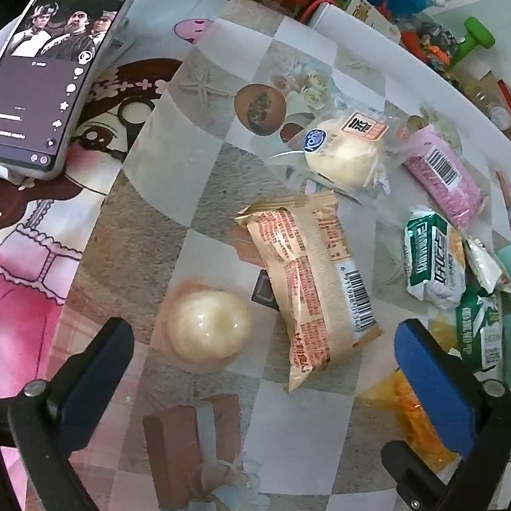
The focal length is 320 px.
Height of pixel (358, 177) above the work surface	3.5 cm.
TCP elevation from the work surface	3.8 cm.
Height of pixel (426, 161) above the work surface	2.5 cm.
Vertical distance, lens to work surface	16.3 cm.
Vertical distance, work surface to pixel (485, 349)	2.5 cm.
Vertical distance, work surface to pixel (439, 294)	2.0 cm.
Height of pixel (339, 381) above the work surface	0.0 cm.
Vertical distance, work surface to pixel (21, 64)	2.9 cm.
